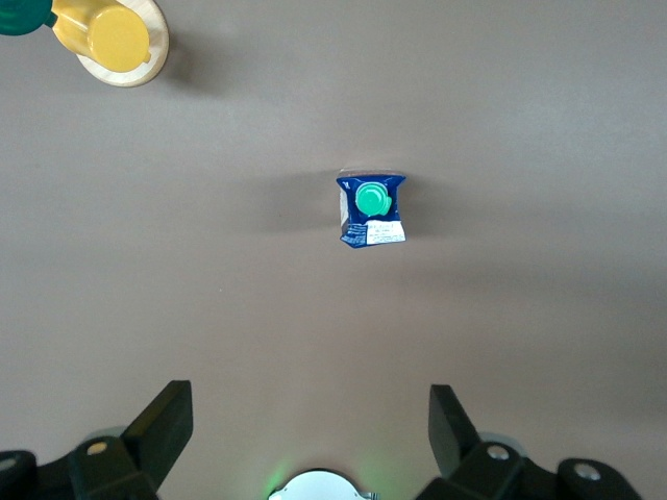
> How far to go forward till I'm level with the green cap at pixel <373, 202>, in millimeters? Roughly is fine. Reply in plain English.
It's 246 millimeters.
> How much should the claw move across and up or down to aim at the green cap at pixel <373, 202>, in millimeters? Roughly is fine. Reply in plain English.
The move is 46 millimeters right and 92 millimeters up.
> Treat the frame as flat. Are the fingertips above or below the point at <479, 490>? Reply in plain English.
In the frame, the fingertips are above the point at <479, 490>.
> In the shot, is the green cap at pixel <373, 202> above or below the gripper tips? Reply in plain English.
In the shot, the green cap at pixel <373, 202> is above the gripper tips.
